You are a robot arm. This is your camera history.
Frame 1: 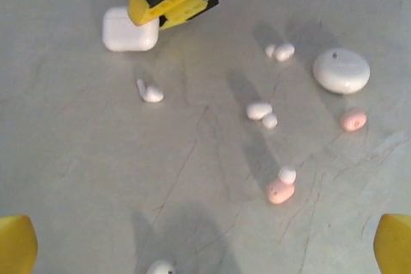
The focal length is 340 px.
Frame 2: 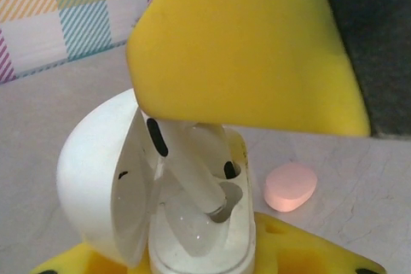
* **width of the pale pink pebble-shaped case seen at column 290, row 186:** 2 inches
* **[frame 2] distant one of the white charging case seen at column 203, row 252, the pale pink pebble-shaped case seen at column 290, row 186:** the pale pink pebble-shaped case
